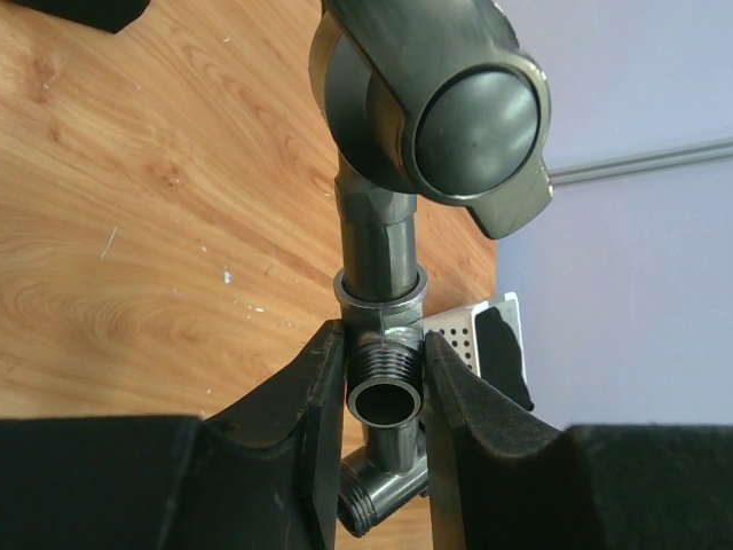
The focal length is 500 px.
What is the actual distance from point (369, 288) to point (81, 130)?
25.7cm

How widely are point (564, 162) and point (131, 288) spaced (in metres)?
0.912

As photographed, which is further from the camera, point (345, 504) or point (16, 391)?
point (16, 391)

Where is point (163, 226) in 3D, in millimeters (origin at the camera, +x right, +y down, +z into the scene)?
(-137, -33, 339)

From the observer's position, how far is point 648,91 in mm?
817

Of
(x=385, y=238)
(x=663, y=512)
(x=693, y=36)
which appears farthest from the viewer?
(x=693, y=36)

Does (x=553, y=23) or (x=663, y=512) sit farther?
(x=553, y=23)

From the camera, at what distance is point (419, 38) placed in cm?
8.2

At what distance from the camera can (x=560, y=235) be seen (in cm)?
98.9

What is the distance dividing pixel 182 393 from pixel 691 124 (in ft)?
3.123

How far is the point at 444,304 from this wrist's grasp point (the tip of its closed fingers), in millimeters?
591

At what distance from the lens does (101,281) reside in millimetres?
300

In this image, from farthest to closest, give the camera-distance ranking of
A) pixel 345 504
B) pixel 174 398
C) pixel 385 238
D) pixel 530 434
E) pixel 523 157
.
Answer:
pixel 174 398 → pixel 345 504 → pixel 385 238 → pixel 523 157 → pixel 530 434

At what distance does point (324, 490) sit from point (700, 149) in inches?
41.14

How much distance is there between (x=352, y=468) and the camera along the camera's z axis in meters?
0.169

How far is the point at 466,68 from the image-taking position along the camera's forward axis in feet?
0.277

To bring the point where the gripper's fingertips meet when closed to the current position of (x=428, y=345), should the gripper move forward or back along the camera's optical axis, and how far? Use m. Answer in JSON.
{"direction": "back", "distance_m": 0.018}

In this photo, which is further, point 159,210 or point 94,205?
point 159,210

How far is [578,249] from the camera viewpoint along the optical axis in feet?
3.146

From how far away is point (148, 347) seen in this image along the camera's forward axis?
0.322 meters

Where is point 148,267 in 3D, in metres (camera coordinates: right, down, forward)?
(-0.142, -0.005, 0.327)

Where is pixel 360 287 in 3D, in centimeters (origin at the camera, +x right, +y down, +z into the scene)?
(-0.1, 0.3, 12.7)

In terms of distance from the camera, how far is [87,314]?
11.47 inches

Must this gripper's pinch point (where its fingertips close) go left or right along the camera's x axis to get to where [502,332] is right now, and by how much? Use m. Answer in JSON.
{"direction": "right", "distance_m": 0.189}

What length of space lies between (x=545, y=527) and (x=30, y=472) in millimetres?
43

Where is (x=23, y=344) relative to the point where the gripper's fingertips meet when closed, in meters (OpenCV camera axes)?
(-0.184, 0.016, 0.113)

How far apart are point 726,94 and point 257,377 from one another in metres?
0.883
